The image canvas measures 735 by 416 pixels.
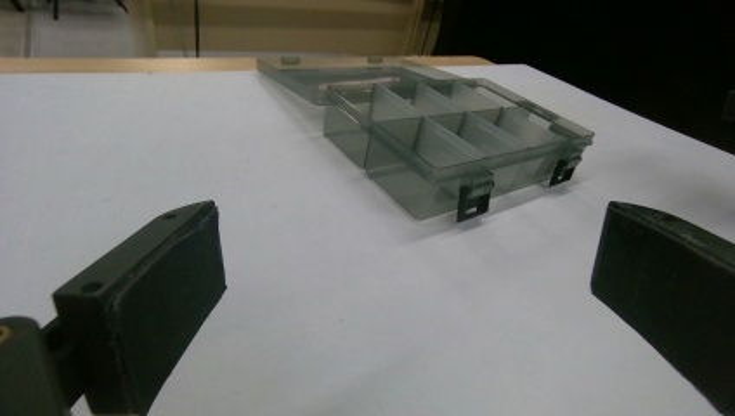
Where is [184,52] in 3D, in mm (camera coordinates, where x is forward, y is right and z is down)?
(1424, -696, -592)

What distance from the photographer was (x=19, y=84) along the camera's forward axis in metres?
0.29

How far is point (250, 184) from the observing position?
24.5cm

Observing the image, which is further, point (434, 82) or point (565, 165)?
point (434, 82)

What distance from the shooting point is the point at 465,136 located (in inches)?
12.32

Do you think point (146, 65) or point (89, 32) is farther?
point (89, 32)

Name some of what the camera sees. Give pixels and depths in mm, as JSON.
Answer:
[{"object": "box", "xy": [442, 130], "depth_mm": 269}]

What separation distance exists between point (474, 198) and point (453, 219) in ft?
0.07

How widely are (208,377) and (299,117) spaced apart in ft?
0.80

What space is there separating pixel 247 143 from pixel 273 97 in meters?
0.09

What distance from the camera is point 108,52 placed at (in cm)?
206.8

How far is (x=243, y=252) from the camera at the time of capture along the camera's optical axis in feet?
0.65

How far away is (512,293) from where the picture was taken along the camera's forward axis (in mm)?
210

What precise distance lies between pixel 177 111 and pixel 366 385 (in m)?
0.26

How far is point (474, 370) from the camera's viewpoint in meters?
0.17

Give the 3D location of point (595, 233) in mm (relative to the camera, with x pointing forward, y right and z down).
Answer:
(275, 168, 18)

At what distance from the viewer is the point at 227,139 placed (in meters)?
0.28

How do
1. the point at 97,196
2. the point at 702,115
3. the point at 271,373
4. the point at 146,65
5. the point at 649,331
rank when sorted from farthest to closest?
the point at 702,115 > the point at 146,65 > the point at 97,196 > the point at 271,373 > the point at 649,331
